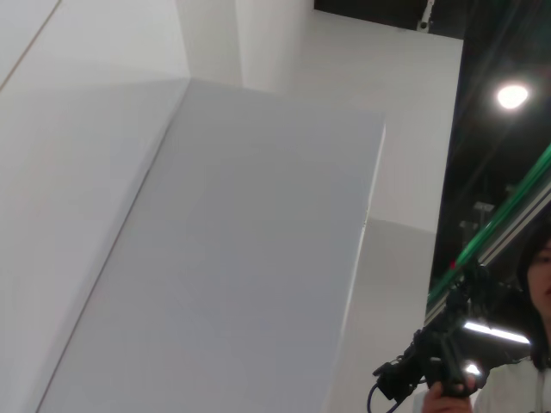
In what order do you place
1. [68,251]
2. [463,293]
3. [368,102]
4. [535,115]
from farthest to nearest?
1. [535,115]
2. [368,102]
3. [463,293]
4. [68,251]

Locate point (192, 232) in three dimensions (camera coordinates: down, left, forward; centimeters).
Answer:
(3.9, 12.8, 86.3)

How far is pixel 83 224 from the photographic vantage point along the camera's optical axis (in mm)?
741

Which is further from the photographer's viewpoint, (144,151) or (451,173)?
(451,173)

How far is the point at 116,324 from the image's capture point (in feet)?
2.599

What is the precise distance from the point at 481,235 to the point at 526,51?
1.753 meters

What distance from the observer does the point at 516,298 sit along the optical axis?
1.240 m

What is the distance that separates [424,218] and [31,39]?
5.902 feet

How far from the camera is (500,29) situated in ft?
11.305

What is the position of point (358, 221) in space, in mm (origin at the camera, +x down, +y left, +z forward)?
(20, -147, 868)

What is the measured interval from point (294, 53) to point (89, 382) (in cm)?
195.7

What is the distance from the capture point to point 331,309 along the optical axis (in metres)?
0.800

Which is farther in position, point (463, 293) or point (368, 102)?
point (368, 102)

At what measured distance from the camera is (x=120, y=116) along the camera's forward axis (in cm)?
77.0

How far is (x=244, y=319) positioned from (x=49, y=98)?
0.411 meters

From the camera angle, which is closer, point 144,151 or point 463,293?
point 144,151

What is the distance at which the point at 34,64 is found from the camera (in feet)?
1.790

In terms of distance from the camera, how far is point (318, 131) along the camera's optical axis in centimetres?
95.4

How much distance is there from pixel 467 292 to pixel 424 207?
2.820 ft

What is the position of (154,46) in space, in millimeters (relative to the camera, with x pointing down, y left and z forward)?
(-259, 182, 834)

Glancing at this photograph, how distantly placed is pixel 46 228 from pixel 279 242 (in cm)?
35.6

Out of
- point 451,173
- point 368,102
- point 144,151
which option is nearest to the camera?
point 144,151

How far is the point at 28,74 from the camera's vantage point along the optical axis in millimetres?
541
